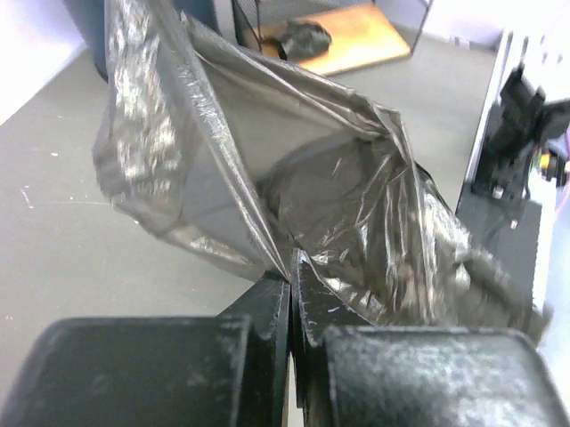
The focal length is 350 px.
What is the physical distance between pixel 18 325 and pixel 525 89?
0.683 m

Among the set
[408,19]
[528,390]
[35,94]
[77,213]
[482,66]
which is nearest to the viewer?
[528,390]

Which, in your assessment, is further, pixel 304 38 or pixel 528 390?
pixel 304 38

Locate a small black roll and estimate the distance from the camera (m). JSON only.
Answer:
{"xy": [303, 37], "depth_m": 0.577}

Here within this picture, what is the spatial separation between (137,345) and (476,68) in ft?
2.513

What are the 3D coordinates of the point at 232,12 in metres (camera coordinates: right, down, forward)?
(-0.101, -0.357, 0.612)

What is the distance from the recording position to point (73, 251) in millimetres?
457

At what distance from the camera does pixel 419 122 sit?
0.577 m

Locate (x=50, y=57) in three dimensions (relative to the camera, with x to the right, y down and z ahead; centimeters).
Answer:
(-42.6, -27.9, 61.2)

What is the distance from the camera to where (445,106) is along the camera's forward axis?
1.952 ft

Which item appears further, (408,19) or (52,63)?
(408,19)

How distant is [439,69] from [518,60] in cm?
16.2

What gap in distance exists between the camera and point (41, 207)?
485mm

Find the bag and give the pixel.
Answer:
[356,205]

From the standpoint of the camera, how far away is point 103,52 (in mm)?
538

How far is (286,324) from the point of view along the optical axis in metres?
0.079

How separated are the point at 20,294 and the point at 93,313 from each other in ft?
0.327

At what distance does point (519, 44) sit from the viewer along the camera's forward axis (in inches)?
26.53

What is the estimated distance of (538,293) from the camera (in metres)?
0.444
